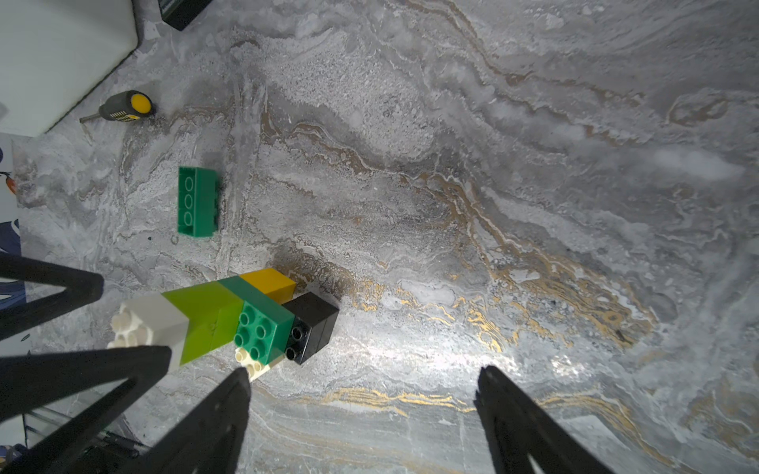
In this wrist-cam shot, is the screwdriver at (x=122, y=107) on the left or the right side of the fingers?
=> left
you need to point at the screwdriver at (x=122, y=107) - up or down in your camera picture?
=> up
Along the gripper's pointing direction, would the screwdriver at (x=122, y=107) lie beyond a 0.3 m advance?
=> no
